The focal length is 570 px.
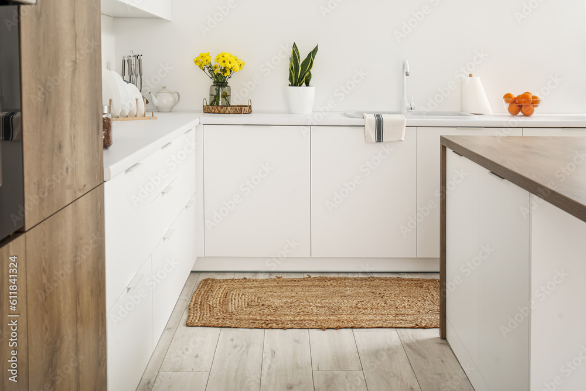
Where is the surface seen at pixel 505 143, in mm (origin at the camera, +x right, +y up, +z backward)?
(757, 186, -2033)

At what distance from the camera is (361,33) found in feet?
12.0

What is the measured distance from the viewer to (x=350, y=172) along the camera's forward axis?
3.18m

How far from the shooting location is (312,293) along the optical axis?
2949 mm

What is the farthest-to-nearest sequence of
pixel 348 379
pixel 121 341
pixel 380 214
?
pixel 380 214
pixel 348 379
pixel 121 341

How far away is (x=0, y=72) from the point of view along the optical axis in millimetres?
872

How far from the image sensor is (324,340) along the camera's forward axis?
7.95ft

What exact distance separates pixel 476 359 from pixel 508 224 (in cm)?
59

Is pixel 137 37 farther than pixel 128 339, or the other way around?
pixel 137 37

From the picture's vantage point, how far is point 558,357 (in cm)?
143

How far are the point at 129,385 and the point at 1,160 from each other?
3.80 ft

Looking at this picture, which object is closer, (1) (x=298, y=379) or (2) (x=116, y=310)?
(2) (x=116, y=310)

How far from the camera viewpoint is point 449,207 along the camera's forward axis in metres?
2.24

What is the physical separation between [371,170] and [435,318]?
0.91 meters

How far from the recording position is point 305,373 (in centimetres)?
214

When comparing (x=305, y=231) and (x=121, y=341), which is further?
(x=305, y=231)

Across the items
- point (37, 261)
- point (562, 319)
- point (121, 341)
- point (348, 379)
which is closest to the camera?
point (37, 261)

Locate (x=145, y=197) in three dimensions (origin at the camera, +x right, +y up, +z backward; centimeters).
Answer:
(-50, -1, -194)

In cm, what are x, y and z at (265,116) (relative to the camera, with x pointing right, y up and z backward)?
(-16, 45, -327)

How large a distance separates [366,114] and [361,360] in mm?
1453

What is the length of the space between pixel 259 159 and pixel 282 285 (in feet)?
2.31

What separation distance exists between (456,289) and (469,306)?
0.16 meters

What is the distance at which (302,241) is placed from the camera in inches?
128
